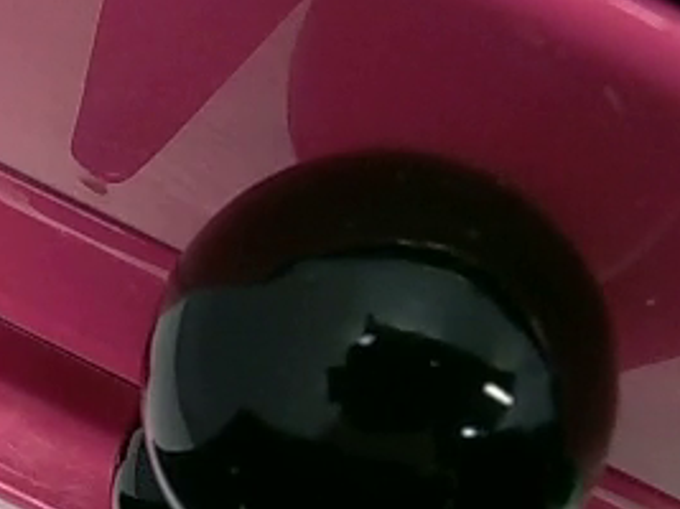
The distance of the surface at x=156, y=253 from the surface at x=559, y=82 is about 2.0 in.
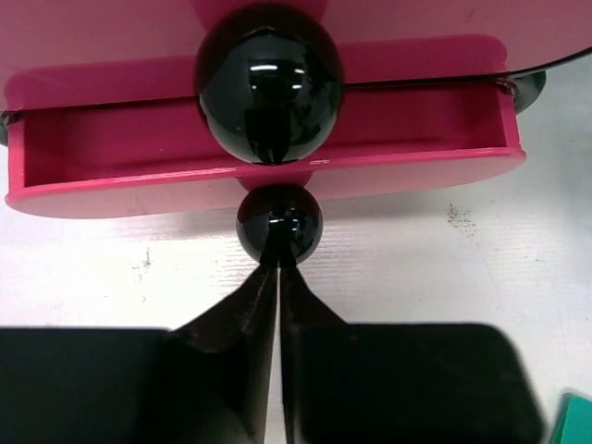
The distance of the surface at x=519, y=18 from the surface at x=177, y=126 is about 4.5 in.
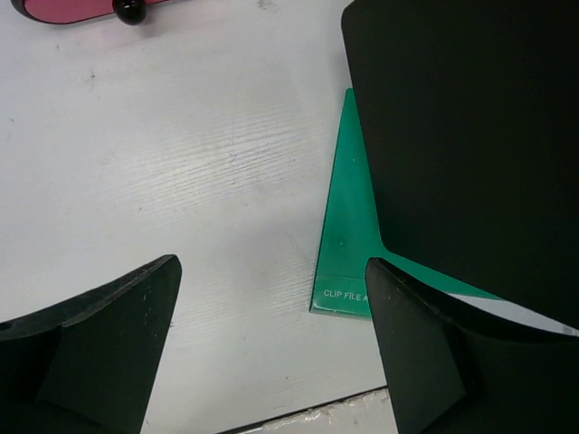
The distance of the surface at x=305, y=402 from the surface at x=383, y=261 is about 12.9 in.
